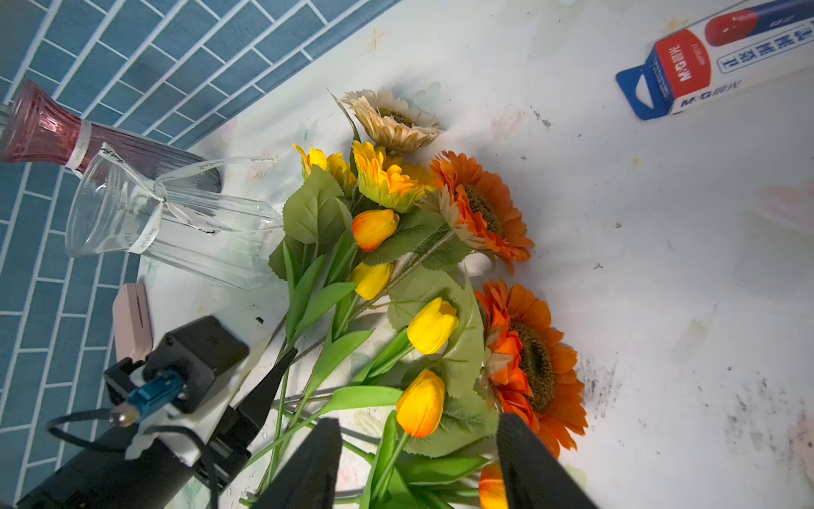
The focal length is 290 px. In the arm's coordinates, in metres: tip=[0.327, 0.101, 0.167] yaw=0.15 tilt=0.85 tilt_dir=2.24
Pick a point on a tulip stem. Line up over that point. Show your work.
Tulip stem: at (383, 483)
Going straight down, the gripper lands at: (491, 388)
Error right in the image ≈ -0.104 m
Error up in the image ≈ -0.080 m
Image right, in the arm's axes = (cos(yaw), sin(yaw)) = (cos(0.15), sin(0.15)) = (0.989, 0.149)
Image up, in the arm's axes = (-sin(yaw), cos(yaw)) = (-0.149, 0.989)
Move = error right * image right + error up * image up = -0.104 * (0.989, 0.149) + (-0.080) * (-0.149, 0.989) = (-0.091, -0.095) m
Goal = tip + move = (0.327, 0.101) + (-0.091, -0.095) = (0.236, 0.006) m
Length of the move = sqrt((-0.091)^2 + (-0.095)^2) = 0.132 m
Lined up before the move (within 0.02 m)? 0.132 >= 0.02, so no
